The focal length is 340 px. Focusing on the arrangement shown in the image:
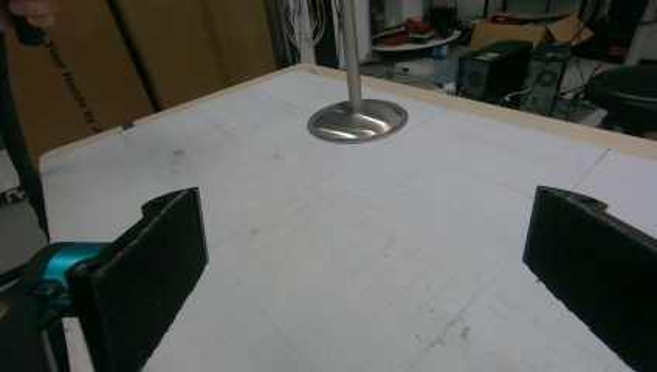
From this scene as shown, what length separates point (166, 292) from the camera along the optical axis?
0.247 feet

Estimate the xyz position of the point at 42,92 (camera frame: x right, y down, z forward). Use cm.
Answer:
(-137.7, -45.0, 161.2)

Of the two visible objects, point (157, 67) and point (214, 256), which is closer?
point (214, 256)

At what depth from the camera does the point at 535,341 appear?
0.677 ft

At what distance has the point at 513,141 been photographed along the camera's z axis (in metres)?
0.398

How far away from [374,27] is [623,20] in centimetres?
180.5

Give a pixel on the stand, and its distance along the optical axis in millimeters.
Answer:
(357, 120), 484 millimeters

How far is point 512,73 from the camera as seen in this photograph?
1670 mm

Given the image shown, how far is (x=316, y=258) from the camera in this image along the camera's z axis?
0.940 ft

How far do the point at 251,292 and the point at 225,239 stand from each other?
75 millimetres

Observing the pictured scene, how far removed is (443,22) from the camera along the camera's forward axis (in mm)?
3110

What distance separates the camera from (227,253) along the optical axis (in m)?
0.305

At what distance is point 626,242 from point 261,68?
2336mm

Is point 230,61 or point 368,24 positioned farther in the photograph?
point 368,24

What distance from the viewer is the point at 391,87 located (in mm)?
601

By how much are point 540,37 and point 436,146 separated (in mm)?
2394

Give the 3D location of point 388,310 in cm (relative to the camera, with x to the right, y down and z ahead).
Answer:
(4.2, 8.8, 23.7)

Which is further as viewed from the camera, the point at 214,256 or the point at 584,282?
the point at 214,256
